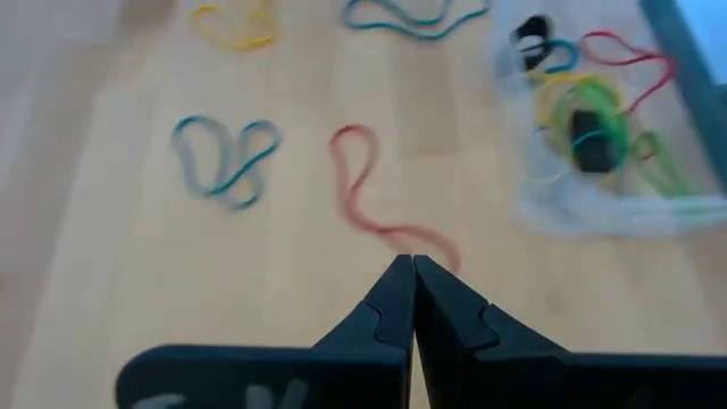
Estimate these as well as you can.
Query: Please report the distance between the lens and the surface at (617, 135). A rough figure will do.
Result: 252 mm
Query: What's the distance to the surface at (126, 102) from the camera position? A rough figure will do.
Result: 285 mm
Query: Give me the depth of the surface at (709, 22). A rough figure will do.
Result: 323 mm
